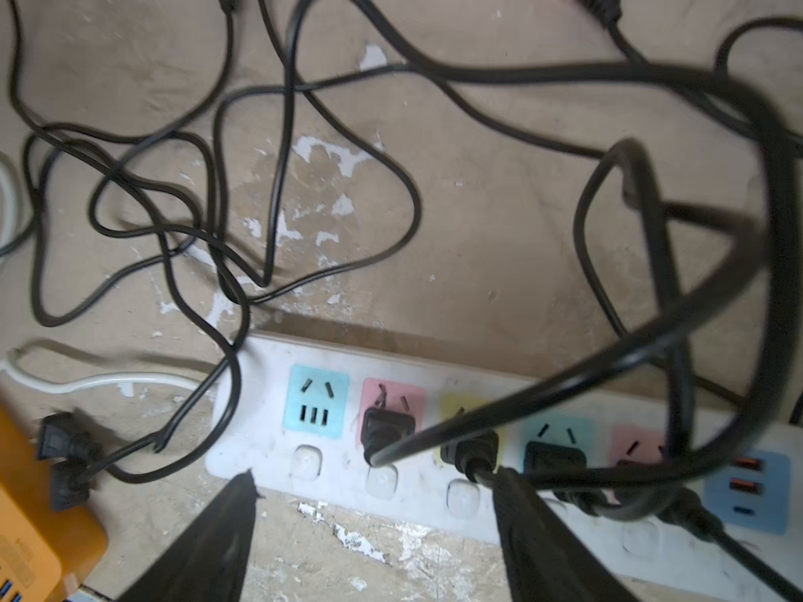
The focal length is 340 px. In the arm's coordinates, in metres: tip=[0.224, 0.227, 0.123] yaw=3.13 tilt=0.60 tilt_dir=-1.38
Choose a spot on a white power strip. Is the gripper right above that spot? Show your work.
White power strip: at (268, 454)
Going straight down, the gripper lands at: (394, 429)
Gap right in the image ≈ -0.071 m
Gap up in the image ≈ -0.018 m
Image right, in the arm's axes = (cos(yaw), sin(yaw)) = (cos(3.13), sin(3.13)) = (-1.000, 0.012)
Image up, in the arm's axes = (-sin(yaw), cos(yaw)) = (-0.012, -1.000)
Move = gap right × image right + gap up × image up = -0.071 × (-1.000, 0.012) + (-0.018) × (-0.012, -1.000) = (0.071, 0.017) m
Goal = tip + move = (0.224, 0.227) + (0.071, 0.017) = (0.295, 0.244) m
Length of the move = √(0.071² + 0.017²) = 0.073 m
Lined up (within 0.02 m)? 0.073 ≥ 0.02, so no
